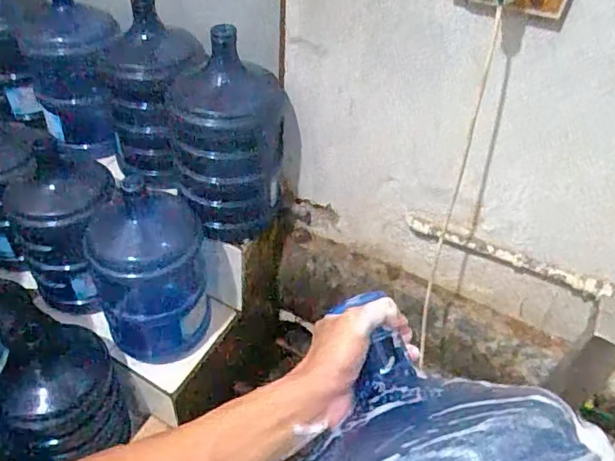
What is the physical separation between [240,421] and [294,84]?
0.99 m

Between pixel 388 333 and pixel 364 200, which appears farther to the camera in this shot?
pixel 364 200

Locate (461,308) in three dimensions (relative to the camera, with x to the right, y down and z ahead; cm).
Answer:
(35.4, 18.0, 132.2)

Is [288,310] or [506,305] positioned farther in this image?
[288,310]

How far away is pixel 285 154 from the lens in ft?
4.57

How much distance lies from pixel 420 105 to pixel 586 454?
0.85 m

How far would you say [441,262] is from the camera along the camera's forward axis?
4.210ft

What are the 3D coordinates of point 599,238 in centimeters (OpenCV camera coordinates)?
(55.1, 1.1, 109.7)

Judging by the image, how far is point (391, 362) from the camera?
46.8 cm

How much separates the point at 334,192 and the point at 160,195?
0.43 m

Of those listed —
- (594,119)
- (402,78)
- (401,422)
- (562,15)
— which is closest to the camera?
(401,422)

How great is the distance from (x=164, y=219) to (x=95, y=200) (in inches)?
6.78

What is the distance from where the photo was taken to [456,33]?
954 millimetres

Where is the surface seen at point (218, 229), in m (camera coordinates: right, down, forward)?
(-0.221, -0.004, 1.292)

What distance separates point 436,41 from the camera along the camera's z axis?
39.28 inches

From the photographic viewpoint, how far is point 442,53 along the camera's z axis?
100.0 cm

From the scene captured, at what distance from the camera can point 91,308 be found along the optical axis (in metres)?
1.39

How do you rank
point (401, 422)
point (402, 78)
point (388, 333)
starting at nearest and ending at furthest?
point (401, 422) < point (388, 333) < point (402, 78)

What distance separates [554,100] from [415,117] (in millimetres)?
263

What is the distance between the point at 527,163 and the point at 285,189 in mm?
592

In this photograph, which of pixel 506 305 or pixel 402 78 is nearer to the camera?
pixel 402 78

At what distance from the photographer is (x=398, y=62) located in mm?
1090

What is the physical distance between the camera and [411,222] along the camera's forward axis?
4.166ft
